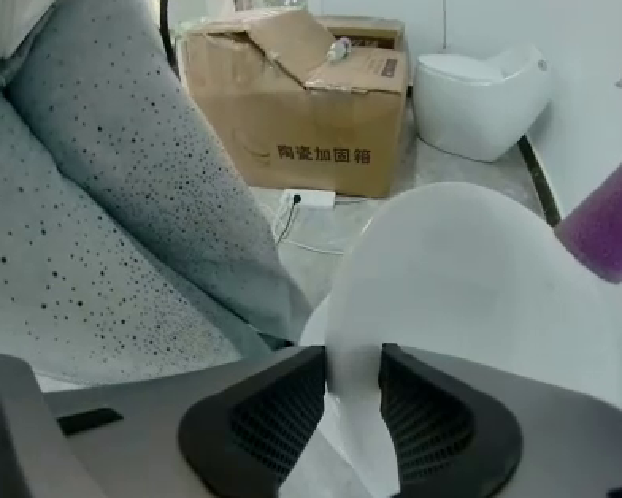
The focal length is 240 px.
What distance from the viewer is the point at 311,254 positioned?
844 mm

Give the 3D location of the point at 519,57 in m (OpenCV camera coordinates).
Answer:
(0.865, -0.826, 0.598)

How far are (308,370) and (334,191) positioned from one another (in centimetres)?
88.9

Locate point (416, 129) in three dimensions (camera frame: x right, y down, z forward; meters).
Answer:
(0.570, -0.667, 1.142)

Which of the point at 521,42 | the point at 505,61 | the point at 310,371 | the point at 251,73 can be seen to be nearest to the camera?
the point at 310,371

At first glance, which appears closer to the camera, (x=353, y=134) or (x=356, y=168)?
(x=353, y=134)

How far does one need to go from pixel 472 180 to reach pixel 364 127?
25.51 inches

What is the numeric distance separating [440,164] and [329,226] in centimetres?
65.9

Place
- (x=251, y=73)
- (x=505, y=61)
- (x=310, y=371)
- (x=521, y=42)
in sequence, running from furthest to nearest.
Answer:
(x=521, y=42), (x=505, y=61), (x=251, y=73), (x=310, y=371)

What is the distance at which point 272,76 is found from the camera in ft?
2.030

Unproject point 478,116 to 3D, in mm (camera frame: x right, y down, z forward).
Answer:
(715, -580, 790)

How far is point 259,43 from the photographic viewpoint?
1.832ft

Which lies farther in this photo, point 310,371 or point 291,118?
point 291,118

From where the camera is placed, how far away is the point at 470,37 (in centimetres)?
90.8

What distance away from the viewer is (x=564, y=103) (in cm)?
60.1

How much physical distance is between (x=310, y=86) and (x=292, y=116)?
11.4 centimetres

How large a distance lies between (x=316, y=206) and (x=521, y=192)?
38.76 inches

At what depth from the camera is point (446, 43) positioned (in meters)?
1.011

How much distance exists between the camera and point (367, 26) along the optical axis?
84.6 centimetres

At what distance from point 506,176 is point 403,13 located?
1.157m

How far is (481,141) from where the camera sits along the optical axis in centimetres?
88.1

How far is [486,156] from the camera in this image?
938 mm

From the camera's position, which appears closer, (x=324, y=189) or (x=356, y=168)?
(x=356, y=168)
